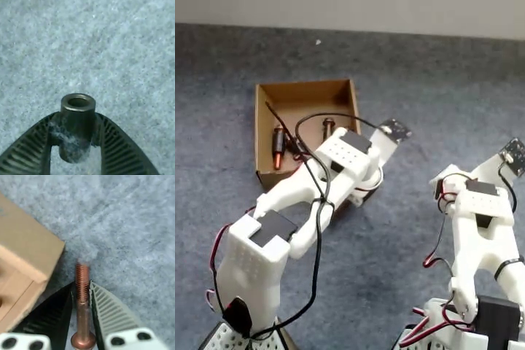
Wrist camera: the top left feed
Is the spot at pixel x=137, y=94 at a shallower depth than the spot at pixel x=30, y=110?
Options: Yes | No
Yes
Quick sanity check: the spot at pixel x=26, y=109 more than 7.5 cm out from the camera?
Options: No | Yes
Yes
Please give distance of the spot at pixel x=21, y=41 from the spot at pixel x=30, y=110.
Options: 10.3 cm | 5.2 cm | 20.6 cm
5.2 cm
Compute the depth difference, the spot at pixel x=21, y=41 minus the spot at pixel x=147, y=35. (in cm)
2.4 cm.
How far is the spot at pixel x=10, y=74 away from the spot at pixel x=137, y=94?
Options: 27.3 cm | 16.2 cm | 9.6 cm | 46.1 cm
9.6 cm
